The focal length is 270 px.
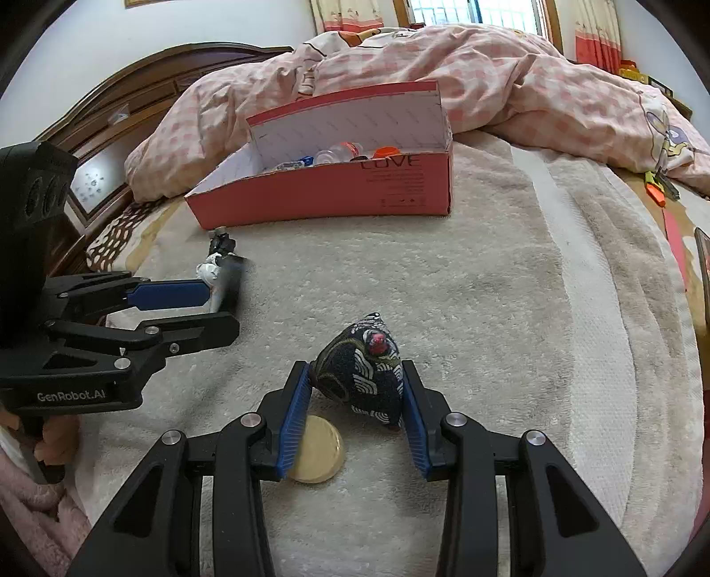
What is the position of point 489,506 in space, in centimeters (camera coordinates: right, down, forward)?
(3.0, 4.7, 4.2)

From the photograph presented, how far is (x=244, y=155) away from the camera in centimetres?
33.5

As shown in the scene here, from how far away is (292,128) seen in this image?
0.324 meters

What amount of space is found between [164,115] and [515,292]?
1.383 meters

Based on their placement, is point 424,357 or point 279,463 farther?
point 424,357

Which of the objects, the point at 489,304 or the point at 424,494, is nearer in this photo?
the point at 424,494

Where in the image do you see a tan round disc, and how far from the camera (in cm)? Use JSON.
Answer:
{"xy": [317, 448], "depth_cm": 10.1}

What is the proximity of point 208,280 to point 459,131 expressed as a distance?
13.34 inches

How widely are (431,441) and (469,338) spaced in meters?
0.075

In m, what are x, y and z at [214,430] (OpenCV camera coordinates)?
(-0.079, 0.074, 0.124)

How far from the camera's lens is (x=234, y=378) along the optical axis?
0.145m

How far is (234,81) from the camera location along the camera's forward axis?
353 millimetres

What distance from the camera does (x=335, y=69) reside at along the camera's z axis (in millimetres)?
314

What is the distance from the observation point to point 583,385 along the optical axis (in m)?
0.096

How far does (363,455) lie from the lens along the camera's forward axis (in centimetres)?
10.5

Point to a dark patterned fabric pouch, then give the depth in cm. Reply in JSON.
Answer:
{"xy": [368, 377], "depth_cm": 9.1}

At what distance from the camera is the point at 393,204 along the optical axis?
0.672 ft

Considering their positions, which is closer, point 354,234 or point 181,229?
point 354,234

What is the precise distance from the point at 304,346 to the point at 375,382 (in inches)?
2.73

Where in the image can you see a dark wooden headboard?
(132, 79)
